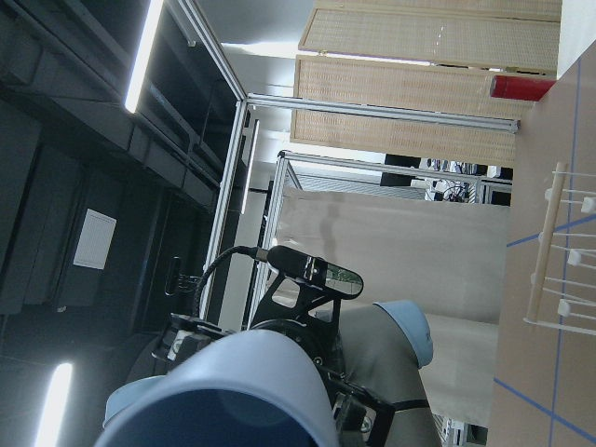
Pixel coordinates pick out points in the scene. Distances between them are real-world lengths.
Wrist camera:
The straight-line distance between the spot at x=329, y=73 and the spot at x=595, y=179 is 4 feet.
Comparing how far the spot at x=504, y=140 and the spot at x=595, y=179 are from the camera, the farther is the spot at x=504, y=140.
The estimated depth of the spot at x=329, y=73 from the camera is 6 feet.
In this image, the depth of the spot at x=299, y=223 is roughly 7 feet.
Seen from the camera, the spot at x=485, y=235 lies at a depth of 6 feet.
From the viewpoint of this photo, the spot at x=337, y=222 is 7 feet away.
